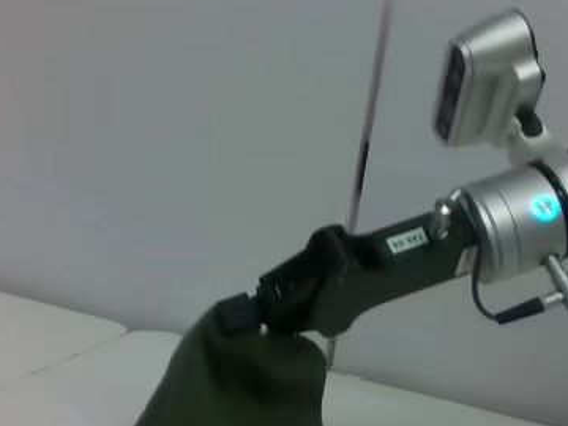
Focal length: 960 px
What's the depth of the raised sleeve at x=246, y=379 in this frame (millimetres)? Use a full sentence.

In this image, the depth of the raised sleeve at x=246, y=379 is roughly 498 millimetres.

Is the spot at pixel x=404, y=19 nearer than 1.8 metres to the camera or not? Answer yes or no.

Yes

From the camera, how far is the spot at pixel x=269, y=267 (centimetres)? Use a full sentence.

The spot at pixel x=269, y=267 is at a depth of 84 centimetres.

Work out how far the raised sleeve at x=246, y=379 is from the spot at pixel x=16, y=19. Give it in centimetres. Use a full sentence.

The real-world distance between the raised sleeve at x=246, y=379 and the spot at pixel x=16, y=19 is approximately 53 centimetres.

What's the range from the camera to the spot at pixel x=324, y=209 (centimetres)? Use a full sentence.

The spot at pixel x=324, y=209 has a depth from the camera of 81 centimetres.

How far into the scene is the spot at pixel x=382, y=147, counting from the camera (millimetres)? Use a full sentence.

The z-distance from the camera to the spot at pixel x=382, y=147 is 791 millimetres.

